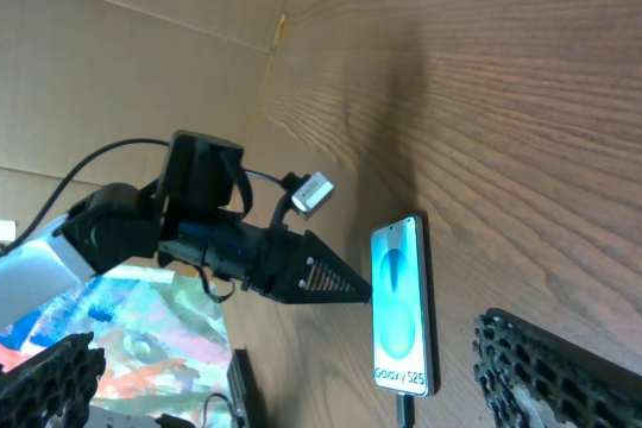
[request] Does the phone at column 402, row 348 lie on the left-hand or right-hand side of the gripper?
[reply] Right.
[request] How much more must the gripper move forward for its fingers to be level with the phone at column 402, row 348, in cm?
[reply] 17.0 centimetres.
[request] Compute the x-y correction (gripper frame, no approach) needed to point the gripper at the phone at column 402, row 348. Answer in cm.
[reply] Right: 10.7 centimetres, down: 16.3 centimetres.
